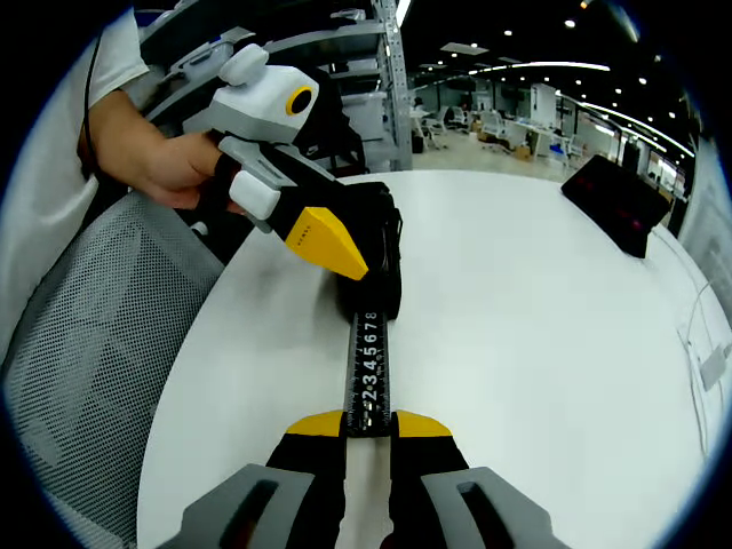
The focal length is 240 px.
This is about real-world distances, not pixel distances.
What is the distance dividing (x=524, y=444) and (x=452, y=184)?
0.408 m

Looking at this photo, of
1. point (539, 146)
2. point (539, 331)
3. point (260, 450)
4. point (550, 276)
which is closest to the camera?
point (260, 450)

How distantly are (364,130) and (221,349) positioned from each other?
1152mm

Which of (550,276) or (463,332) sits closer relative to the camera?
(463,332)

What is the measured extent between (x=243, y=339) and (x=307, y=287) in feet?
0.259

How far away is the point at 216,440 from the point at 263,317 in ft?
0.389

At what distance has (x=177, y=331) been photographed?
8.42 inches

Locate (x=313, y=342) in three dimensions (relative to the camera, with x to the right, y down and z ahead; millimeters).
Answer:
(-43, 41, 181)

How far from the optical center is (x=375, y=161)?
0.997 m

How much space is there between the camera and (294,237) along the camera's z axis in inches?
5.43

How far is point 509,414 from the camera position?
11.9cm

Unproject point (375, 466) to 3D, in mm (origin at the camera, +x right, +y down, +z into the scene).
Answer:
(3, 97, 108)

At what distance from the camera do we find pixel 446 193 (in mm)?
359

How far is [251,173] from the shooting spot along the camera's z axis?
119mm

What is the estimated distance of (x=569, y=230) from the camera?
258 millimetres

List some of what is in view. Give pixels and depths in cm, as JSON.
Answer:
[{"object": "blade", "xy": [368, 373], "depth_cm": 13.4}, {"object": "case", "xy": [382, 275], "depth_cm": 17.2}]

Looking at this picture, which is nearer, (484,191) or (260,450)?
(260,450)

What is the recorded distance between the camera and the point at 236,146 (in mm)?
115
